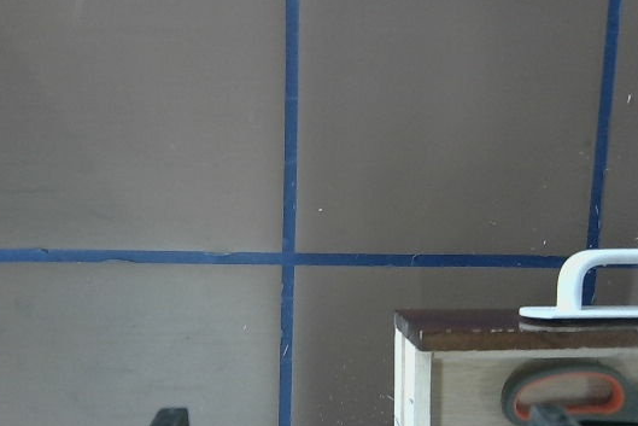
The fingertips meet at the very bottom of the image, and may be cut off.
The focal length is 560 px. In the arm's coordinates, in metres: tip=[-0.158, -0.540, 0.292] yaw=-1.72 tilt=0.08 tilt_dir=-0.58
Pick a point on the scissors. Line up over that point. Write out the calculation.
Scissors: at (626, 421)
Going straight down, the gripper lands at: (328, 276)
Gap right in the image ~ 0.168 m
Gap up in the image ~ -0.070 m
Image right, in the arm's axes = (cos(yaw), sin(yaw)) = (cos(-1.72), sin(-1.72)) = (-0.149, -0.989)
Image up, in the arm's axes = (-sin(yaw), cos(yaw)) = (0.989, -0.149)
Move = gap right * image right + gap up * image up = 0.168 * (-0.149, -0.989) + (-0.070) * (0.989, -0.149) = (-0.094, -0.156) m
Goal = tip + move = (-0.158, -0.540) + (-0.094, -0.156) = (-0.252, -0.696) m
Distance to move = sqrt((-0.094)**2 + (-0.156)**2) = 0.182 m
Already lined up (within 0.02 m)? 0.182 >= 0.02, so no
